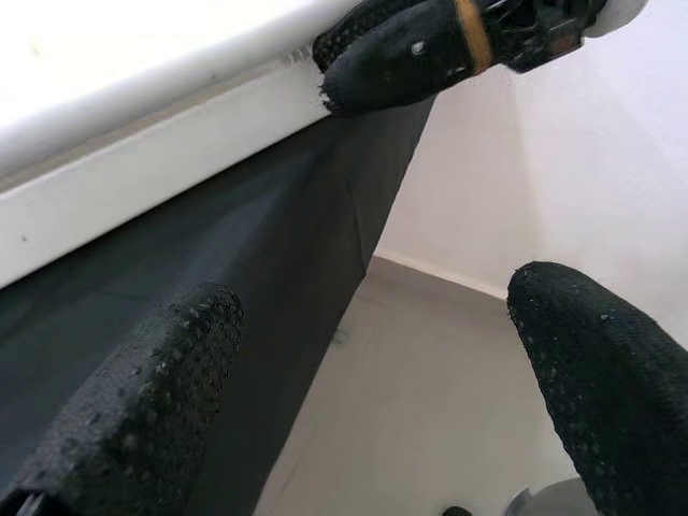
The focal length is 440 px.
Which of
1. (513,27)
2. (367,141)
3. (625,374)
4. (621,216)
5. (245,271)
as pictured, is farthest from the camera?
(621,216)

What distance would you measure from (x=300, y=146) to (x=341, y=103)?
1.86 inches

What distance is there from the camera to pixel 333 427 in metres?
0.826

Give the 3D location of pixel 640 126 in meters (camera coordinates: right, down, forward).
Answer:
(0.380, -0.166, 0.565)

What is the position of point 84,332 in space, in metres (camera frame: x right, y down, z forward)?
(-0.100, 0.030, 0.162)

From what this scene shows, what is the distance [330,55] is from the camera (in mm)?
187

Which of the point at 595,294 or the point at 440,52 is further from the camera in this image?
the point at 440,52

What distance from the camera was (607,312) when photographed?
0.237ft

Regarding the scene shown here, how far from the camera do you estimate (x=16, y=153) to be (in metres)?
0.139

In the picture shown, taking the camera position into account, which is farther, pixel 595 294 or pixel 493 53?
pixel 493 53

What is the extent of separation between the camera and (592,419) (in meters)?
0.071

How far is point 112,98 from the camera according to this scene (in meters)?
0.146

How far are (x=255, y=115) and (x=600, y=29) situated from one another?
146 millimetres

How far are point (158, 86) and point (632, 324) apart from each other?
0.156 metres

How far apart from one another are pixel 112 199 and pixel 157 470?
15.4cm

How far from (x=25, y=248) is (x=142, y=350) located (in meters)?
0.148

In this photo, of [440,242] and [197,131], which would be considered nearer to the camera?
[197,131]

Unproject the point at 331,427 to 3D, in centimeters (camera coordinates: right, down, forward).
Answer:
(-3.3, 33.2, 82.6)

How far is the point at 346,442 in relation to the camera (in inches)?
32.08

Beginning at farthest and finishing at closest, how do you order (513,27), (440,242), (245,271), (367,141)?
(440,242)
(367,141)
(245,271)
(513,27)

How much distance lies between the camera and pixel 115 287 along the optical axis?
175mm

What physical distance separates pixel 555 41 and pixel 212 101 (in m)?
0.134

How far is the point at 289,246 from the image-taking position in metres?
0.197
